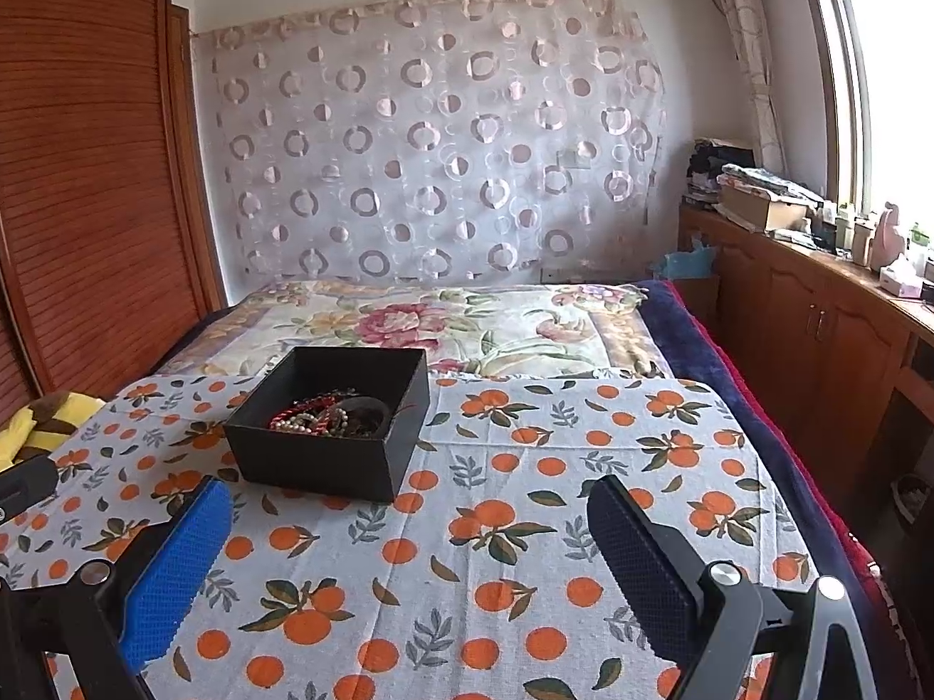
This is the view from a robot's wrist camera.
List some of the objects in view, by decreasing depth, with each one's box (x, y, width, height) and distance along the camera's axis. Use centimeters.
- blue plastic bag: [653, 235, 65, 45], 153.1 cm
- cardboard box: [720, 185, 88, 47], 118.4 cm
- floral blanket: [162, 281, 507, 97], 113.6 cm
- beaded jewelry: [268, 389, 89, 47], 35.2 cm
- black box: [224, 346, 205, 156], 27.7 cm

